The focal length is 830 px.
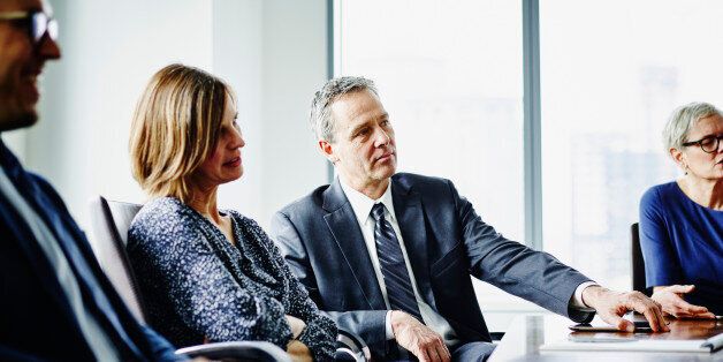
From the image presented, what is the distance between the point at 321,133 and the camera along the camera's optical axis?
9.56ft

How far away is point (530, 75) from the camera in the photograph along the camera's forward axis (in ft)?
16.1

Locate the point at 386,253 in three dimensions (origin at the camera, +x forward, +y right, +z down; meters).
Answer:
(2.64, 0.08, 0.23)

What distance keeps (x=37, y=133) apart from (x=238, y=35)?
1.17m

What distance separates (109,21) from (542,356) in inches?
130

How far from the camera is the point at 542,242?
489 centimetres

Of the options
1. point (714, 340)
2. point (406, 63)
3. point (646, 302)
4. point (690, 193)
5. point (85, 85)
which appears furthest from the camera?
point (406, 63)

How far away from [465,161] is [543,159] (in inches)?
18.3

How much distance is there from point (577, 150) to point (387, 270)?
2640 mm

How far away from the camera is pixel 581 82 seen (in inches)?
194

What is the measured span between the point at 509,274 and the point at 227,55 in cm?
230

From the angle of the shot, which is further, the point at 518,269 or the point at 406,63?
the point at 406,63

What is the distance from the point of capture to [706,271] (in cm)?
303

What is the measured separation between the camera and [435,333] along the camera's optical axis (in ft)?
7.63

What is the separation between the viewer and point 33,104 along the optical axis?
1200 mm

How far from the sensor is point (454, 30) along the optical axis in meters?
5.06

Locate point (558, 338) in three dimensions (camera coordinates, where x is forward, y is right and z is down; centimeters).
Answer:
(188, 45, 36)

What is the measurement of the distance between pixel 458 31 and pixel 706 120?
7.11 feet

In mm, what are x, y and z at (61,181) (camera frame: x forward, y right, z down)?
(4285, -1547, 3)

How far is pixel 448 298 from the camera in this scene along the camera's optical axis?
8.61ft

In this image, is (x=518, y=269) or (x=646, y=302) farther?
(x=518, y=269)

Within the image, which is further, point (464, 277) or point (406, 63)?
point (406, 63)

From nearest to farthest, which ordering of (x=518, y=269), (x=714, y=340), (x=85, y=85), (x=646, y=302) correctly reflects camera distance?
(x=714, y=340) < (x=646, y=302) < (x=518, y=269) < (x=85, y=85)
